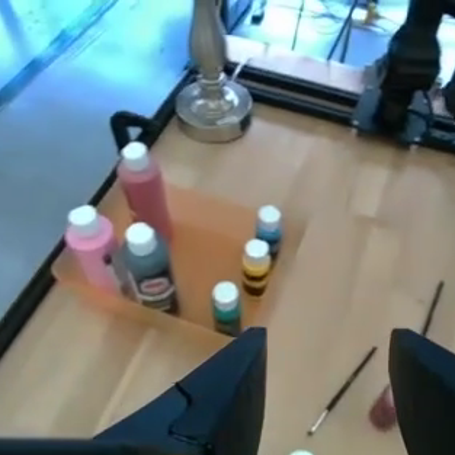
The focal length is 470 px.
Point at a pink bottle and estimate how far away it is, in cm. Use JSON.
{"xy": [138, 167], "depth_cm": 54.8}
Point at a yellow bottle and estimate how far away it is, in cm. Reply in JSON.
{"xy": [258, 262], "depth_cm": 55.4}
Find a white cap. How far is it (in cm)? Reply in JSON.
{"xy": [138, 234], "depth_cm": 47.5}
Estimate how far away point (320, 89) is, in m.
0.866
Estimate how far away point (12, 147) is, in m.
1.928
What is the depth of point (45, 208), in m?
1.755
